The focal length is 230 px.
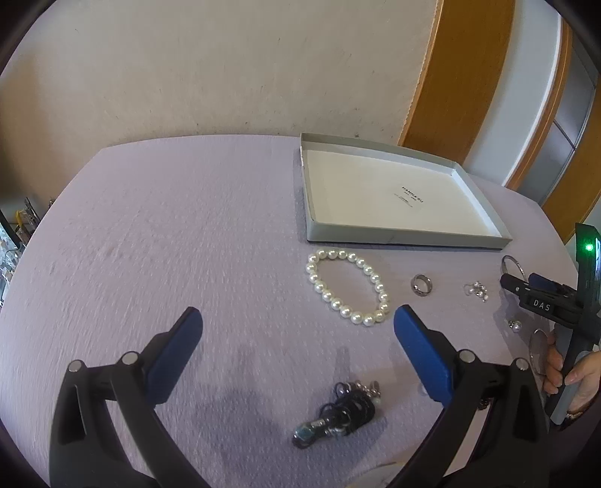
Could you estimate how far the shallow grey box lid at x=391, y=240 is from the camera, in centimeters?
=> ~21.4 cm
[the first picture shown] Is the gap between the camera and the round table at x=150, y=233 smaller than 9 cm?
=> No
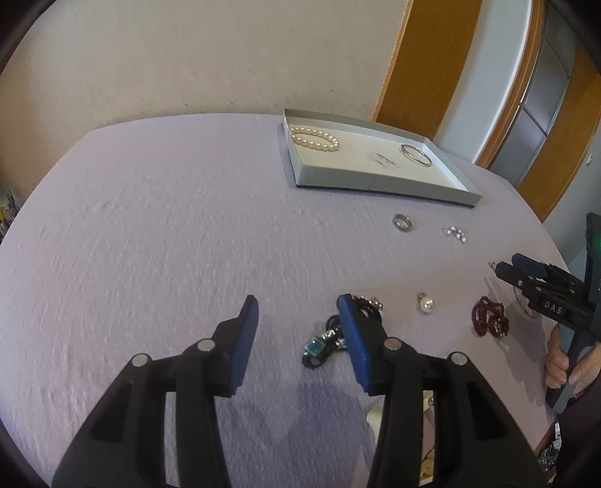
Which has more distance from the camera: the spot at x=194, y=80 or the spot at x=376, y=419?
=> The spot at x=194, y=80
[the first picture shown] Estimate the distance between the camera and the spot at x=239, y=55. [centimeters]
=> ~25.4 cm
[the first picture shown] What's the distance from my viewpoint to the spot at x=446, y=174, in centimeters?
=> ~34.8 cm
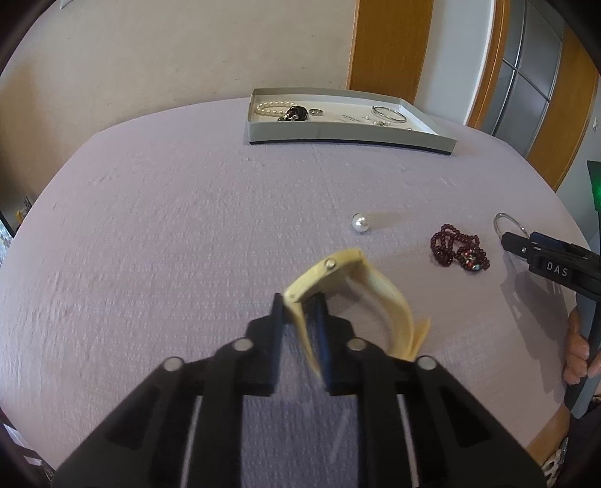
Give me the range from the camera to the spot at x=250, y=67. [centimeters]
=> ~34.7 cm
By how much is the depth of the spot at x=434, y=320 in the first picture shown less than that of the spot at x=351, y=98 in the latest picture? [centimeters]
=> 19.2 cm
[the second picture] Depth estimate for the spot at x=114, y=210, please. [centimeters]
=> ~17.3 cm
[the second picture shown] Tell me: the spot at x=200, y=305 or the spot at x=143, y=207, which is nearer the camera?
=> The spot at x=200, y=305
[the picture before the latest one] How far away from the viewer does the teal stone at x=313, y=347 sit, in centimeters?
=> ~12.5 cm
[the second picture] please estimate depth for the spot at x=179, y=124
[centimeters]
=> ~30.4 cm
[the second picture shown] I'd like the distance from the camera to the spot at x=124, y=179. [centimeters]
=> ~20.2 cm
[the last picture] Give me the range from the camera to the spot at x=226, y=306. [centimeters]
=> ~12.4 cm
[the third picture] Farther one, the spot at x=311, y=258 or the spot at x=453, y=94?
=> The spot at x=453, y=94
